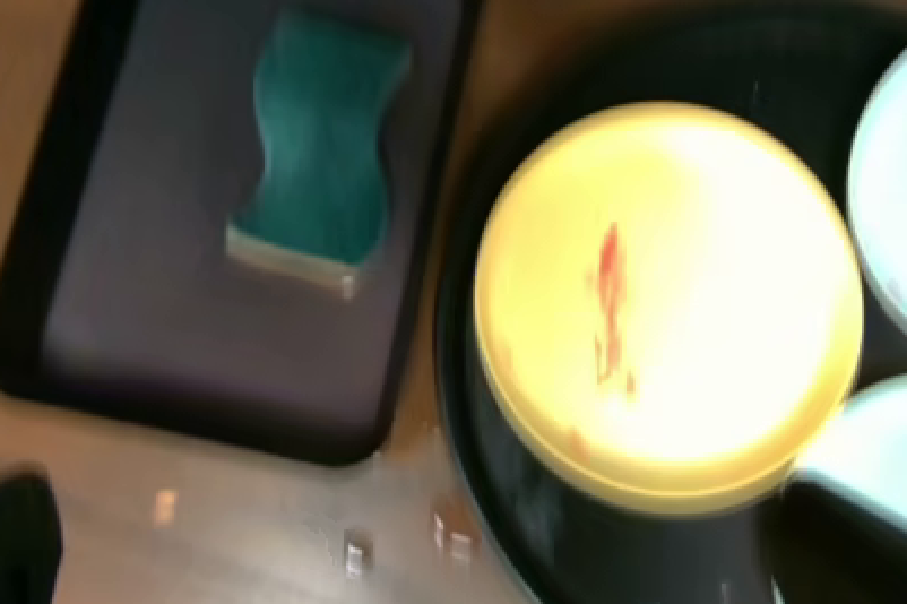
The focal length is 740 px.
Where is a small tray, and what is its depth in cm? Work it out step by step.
Pixel: (145, 331)
Edges: (47, 118), (432, 202)
Size in pixels = √((432 - 47)² + (202 - 118)²) = 394 px
Real size ≈ 18.7 cm
Depth = focal length · real size / size in pixels = 740 · 18.7 / 394 = 35.1 cm
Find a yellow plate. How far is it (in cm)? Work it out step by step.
Pixel: (668, 283)
Edges: (668, 105), (668, 512)
Size in pixels = 512 - 105 = 407 px
Real size ≈ 19.6 cm
Depth = focal length · real size / size in pixels = 740 · 19.6 / 407 = 35.6 cm
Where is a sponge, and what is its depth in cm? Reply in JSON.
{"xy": [306, 234], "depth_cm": 34.1}
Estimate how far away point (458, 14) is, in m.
0.387
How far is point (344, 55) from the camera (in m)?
0.353
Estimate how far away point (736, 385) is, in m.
0.354
